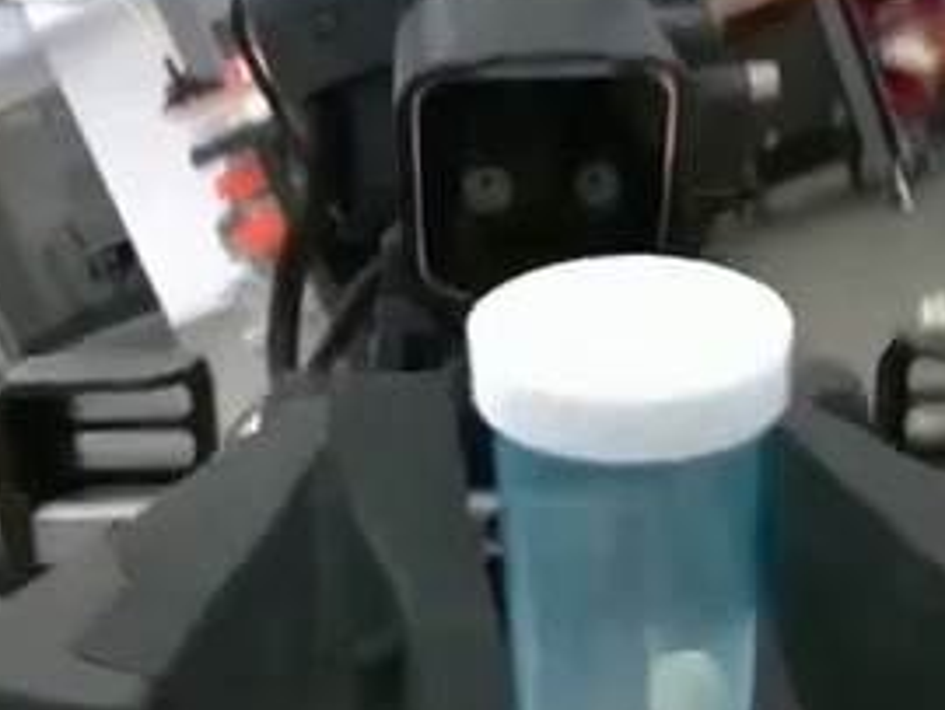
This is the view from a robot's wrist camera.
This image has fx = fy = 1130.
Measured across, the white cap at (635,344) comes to 2.5 cm.
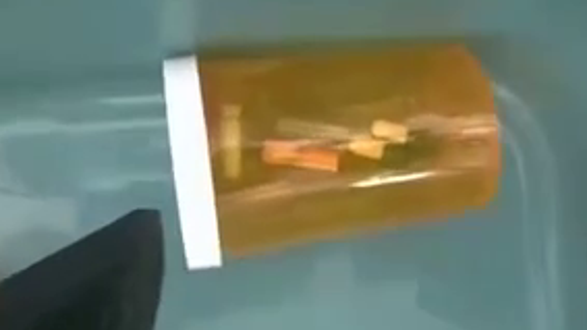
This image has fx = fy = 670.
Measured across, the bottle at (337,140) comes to 4.0 cm.
